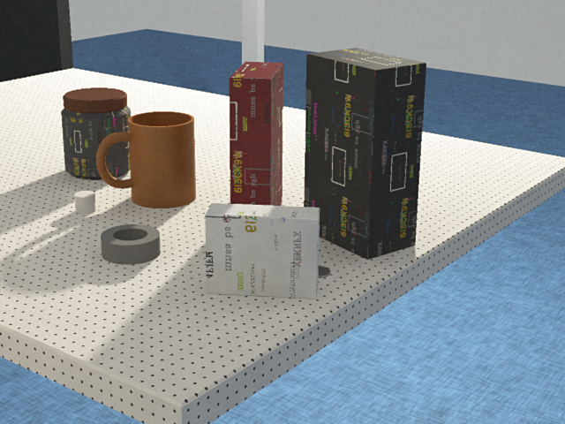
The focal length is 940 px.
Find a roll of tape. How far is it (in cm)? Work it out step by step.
Location: (131, 244)
Opposite edges: (101, 244), (159, 244)
Apparent span = 159 − 101 = 58 px
True span ≈ 5.2 cm
Distance from the camera = focal length × true span / apparent span = 940 × 5.2 / 58 = 84.3 cm
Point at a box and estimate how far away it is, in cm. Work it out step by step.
Location: (262, 250)
Opposite edges: (206, 248), (318, 253)
Apparent span = √((318 − 206)² + (253 − 248)²) = 112 px
True span ≈ 9.3 cm
Distance from the camera = focal length × true span / apparent span = 940 × 9.3 / 112 = 78.1 cm
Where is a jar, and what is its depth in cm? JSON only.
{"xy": [91, 127], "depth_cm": 105.8}
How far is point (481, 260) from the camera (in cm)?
287.2
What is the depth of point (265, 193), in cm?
91.8
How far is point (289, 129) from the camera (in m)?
1.312
